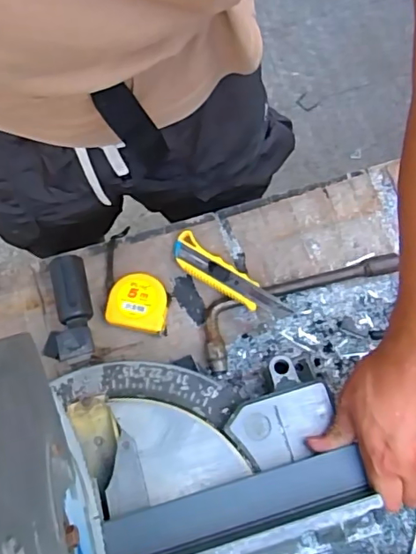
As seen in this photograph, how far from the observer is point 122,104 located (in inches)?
16.52

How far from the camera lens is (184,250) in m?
0.642

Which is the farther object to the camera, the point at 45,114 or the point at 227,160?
the point at 227,160

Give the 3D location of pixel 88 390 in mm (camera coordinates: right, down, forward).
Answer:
(-126, 120, 553)

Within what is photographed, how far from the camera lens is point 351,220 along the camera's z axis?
660mm

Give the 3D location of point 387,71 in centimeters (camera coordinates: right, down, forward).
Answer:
(56.6, -64.8, 162.3)

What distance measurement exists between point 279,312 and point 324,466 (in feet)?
0.578

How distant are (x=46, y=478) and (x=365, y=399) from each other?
0.905ft

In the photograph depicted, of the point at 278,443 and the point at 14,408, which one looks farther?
the point at 278,443

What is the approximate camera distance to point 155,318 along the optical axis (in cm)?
60.0

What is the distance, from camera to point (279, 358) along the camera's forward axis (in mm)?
543

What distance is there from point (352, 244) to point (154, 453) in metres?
0.350

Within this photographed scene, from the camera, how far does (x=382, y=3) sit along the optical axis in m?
1.690

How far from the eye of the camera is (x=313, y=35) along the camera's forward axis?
5.145 ft

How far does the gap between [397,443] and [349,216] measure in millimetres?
309

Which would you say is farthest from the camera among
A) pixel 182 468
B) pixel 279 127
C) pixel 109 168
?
pixel 279 127

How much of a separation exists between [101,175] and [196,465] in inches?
13.52

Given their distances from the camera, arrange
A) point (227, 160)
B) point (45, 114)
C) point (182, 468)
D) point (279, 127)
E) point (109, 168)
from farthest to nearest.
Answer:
point (279, 127) > point (227, 160) > point (109, 168) > point (182, 468) > point (45, 114)

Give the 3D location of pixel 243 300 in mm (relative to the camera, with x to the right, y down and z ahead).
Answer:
(42, 28, 606)

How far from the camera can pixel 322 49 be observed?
5.144 feet

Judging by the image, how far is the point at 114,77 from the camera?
37.4cm

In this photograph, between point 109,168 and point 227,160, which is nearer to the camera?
point 109,168

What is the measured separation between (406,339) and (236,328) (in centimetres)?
24.0
